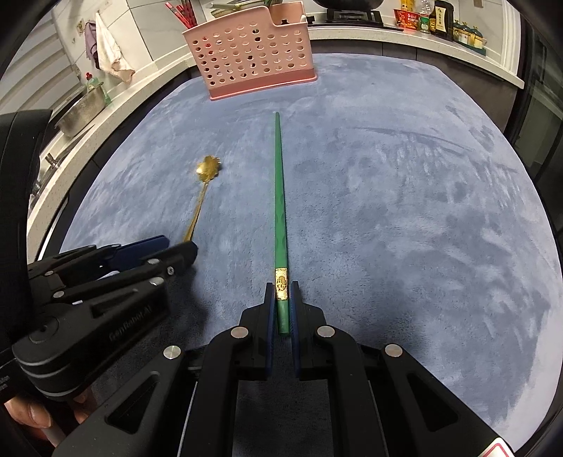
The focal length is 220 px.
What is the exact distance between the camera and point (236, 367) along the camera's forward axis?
65mm

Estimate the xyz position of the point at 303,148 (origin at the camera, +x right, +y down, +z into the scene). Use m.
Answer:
(0.019, -0.084, 0.195)

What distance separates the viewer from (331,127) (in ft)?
0.672

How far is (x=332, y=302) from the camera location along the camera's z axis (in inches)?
4.79

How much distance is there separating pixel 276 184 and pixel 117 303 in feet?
0.466

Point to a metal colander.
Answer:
[81, 112]

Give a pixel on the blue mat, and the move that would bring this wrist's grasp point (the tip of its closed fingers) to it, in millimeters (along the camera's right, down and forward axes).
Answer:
[404,210], offset (87, -55, 12)

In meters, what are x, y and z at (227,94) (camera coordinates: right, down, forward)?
(-0.094, -0.240, 0.304)

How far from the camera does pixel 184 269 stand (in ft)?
0.456

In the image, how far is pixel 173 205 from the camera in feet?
0.634

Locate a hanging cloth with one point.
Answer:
(105, 46)

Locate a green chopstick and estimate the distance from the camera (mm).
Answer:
(280,210), 158 mm

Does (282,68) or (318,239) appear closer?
(318,239)

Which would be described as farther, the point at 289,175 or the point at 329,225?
the point at 289,175

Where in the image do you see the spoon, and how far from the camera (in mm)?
(202, 196), 189 mm

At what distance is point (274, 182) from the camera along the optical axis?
176mm

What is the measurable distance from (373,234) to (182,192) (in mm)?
178

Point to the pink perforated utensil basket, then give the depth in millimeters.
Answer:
(253, 52), 237 millimeters

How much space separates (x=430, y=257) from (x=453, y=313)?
0.135ft

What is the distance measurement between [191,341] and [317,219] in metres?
0.122

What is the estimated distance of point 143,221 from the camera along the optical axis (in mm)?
193

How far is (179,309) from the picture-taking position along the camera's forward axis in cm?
13.8

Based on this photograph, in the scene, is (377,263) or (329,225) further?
(329,225)
